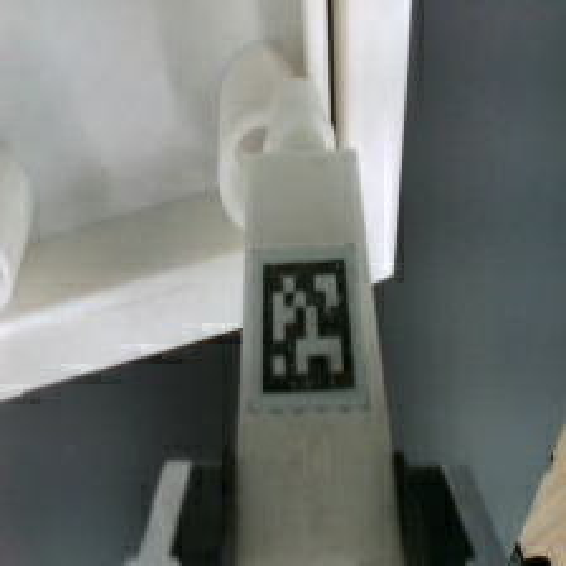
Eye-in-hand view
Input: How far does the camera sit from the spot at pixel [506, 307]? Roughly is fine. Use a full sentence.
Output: The camera sees the spot at pixel [506, 307] at a depth of 9 inches.
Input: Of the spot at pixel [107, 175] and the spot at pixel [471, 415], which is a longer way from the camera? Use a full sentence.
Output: Between the spot at pixel [107, 175] and the spot at pixel [471, 415], the greater distance from the camera belongs to the spot at pixel [471, 415].
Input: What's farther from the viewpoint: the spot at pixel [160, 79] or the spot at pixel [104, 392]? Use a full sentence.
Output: Between the spot at pixel [160, 79] and the spot at pixel [104, 392], the object deeper in the scene is the spot at pixel [104, 392].
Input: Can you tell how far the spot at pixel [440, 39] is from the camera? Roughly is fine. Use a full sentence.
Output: The camera is separated from the spot at pixel [440, 39] by 6 inches.
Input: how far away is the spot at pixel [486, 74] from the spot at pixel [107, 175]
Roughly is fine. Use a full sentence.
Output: From the spot at pixel [107, 175] to the spot at pixel [486, 74] it is 6 inches.
